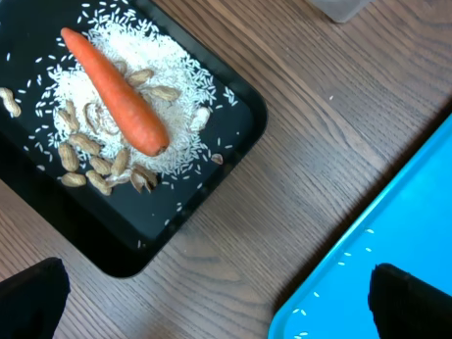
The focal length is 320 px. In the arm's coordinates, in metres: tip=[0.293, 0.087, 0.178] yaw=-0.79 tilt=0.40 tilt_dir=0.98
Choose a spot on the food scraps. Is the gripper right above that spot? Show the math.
Food scraps: pixel (102, 163)
Where the gripper would land: (236, 190)
Offset right in the image ≈ -0.117 m
Offset up in the image ≈ 0.023 m
Image right, in the arm's axes = (cos(yaw), sin(yaw)) = (cos(-0.79), sin(-0.79)) = (0.704, -0.710)
Image up, in the arm's axes = (-sin(yaw), cos(yaw)) = (0.710, 0.704)
Move = offset right × image right + offset up × image up = -0.117 × (0.704, -0.710) + 0.023 × (0.710, 0.704) = (-0.066, 0.099) m
Target = tip + move = (0.293, 0.087) + (-0.066, 0.099) = (0.227, 0.186) m
Distance to move = √((-0.066)² + 0.099²) = 0.119 m
Lined up (within 0.02 m)? 0.119 ≥ 0.02, so no
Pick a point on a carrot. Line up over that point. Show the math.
Carrot: pixel (116, 88)
Where the gripper would land: (236, 190)
Offset right in the image ≈ -0.092 m
Offset up in the image ≈ 0.082 m
Image right, in the arm's axes = (cos(yaw), sin(yaw)) = (cos(-0.79), sin(-0.79)) = (0.704, -0.710)
Image up, in the arm's axes = (-sin(yaw), cos(yaw)) = (0.710, 0.704)
Move = offset right × image right + offset up × image up = -0.092 × (0.704, -0.710) + 0.082 × (0.710, 0.704) = (-0.007, 0.123) m
Target = tip + move = (0.293, 0.087) + (-0.007, 0.123) = (0.286, 0.210) m
Distance to move = √((-0.007)² + 0.123²) = 0.123 m
Lined up to begin with (within 0.02 m)? 0.123 ≥ 0.02, so no
